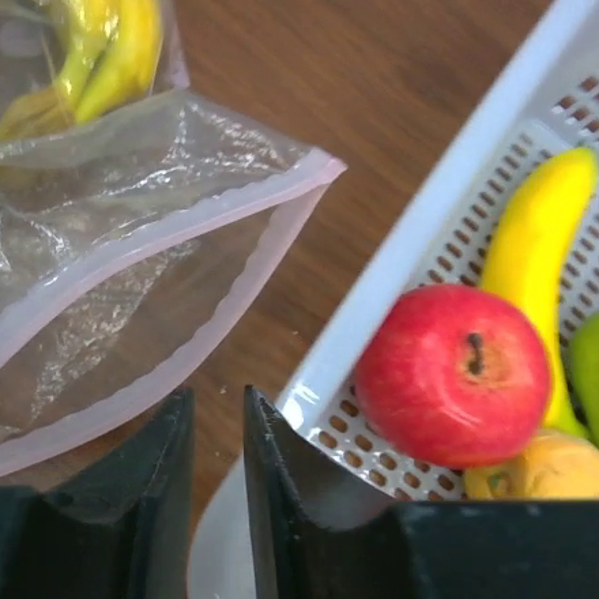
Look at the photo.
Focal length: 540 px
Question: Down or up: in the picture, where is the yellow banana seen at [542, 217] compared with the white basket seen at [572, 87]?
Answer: down

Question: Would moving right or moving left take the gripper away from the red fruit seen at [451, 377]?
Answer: left

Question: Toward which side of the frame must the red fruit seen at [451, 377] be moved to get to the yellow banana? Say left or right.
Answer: right

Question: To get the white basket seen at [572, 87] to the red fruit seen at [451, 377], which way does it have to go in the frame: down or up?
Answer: down

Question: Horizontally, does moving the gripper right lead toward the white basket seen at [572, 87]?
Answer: yes

